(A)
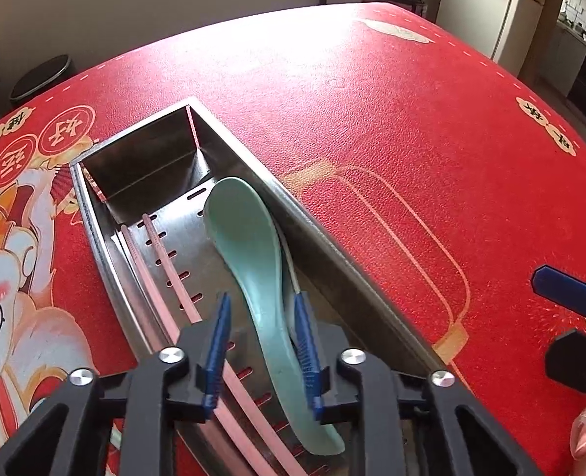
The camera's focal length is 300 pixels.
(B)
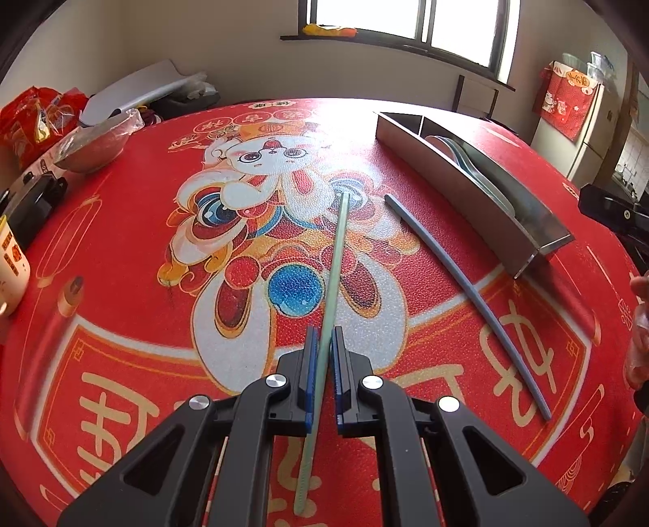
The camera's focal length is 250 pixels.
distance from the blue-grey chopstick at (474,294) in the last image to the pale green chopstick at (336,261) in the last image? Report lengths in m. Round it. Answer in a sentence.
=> The distance separating the blue-grey chopstick at (474,294) in the last image and the pale green chopstick at (336,261) in the last image is roughly 0.10 metres.
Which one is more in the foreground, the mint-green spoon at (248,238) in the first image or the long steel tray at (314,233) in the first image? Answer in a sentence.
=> Between the mint-green spoon at (248,238) in the first image and the long steel tray at (314,233) in the first image, the lens is nearest to the long steel tray.
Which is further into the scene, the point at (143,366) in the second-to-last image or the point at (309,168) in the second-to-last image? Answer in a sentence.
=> Of the point at (143,366) in the second-to-last image and the point at (309,168) in the second-to-last image, the one sitting further away is the point at (309,168) in the second-to-last image.
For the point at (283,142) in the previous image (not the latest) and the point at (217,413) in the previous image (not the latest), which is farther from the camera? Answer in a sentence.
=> Between the point at (283,142) in the previous image (not the latest) and the point at (217,413) in the previous image (not the latest), the greater distance from the camera belongs to the point at (283,142) in the previous image (not the latest).
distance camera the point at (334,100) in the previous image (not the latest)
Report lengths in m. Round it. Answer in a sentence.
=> From the look of it, the point at (334,100) in the previous image (not the latest) is 0.25 metres from the camera.
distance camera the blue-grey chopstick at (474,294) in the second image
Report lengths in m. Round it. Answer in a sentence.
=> The range from the camera to the blue-grey chopstick at (474,294) in the second image is 0.15 metres.
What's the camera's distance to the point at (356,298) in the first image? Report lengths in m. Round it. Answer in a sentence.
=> The camera sees the point at (356,298) in the first image at a depth of 0.13 metres.
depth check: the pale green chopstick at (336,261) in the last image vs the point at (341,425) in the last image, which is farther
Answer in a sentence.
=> From the camera's viewpoint, the farther of the pale green chopstick at (336,261) in the last image and the point at (341,425) in the last image is the pale green chopstick at (336,261) in the last image.
